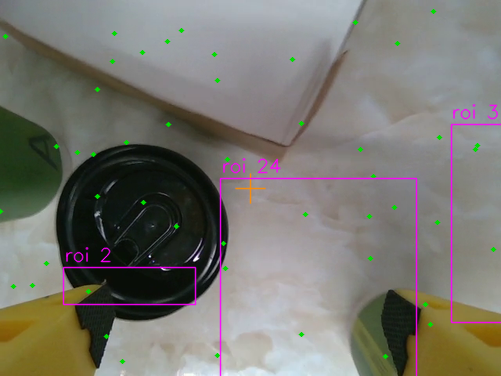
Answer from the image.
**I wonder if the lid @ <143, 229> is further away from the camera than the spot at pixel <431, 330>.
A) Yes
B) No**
A

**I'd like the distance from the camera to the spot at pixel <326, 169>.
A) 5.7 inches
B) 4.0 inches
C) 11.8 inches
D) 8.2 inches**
D

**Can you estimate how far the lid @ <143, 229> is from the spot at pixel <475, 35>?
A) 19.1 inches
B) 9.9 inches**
B

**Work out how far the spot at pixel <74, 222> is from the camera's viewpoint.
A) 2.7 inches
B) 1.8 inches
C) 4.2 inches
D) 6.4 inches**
D

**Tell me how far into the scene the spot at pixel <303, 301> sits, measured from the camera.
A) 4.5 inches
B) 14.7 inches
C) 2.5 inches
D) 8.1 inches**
D

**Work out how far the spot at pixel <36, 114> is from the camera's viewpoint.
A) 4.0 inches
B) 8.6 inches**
B

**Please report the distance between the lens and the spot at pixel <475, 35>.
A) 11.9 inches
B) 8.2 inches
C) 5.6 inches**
B

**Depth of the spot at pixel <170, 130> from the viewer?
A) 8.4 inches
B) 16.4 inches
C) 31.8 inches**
A

